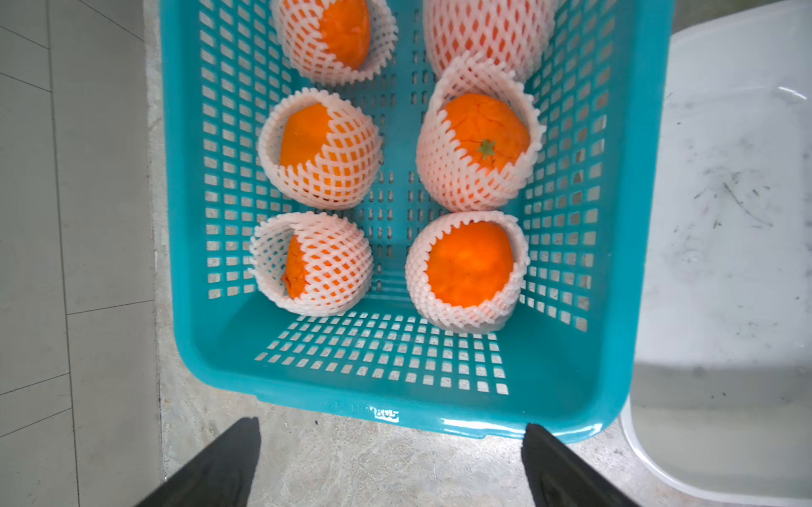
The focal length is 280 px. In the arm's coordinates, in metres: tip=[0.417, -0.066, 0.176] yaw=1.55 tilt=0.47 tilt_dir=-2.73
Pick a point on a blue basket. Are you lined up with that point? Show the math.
Blue basket: at (438, 417)
Where the gripper would land: (427, 331)
Error right in the image ≈ 0.012 m
Error up in the image ≈ -0.027 m
Image right, in the arm's axes = (cos(yaw), sin(yaw)) = (cos(1.55), sin(1.55)) = (0.021, 1.000)
Image up, in the arm's axes = (-sin(yaw), cos(yaw)) = (-1.000, 0.021)
Move = error right × image right + error up × image up = 0.012 × (0.021, 1.000) + (-0.027) × (-1.000, 0.021) = (0.027, 0.011) m
New position = tip + move = (0.417, -0.066) + (0.027, 0.011) = (0.444, -0.055) m
Distance to move = √(0.027² + 0.011²) = 0.029 m
Lined up (within 0.02 m)? 0.029 ≥ 0.02, so no
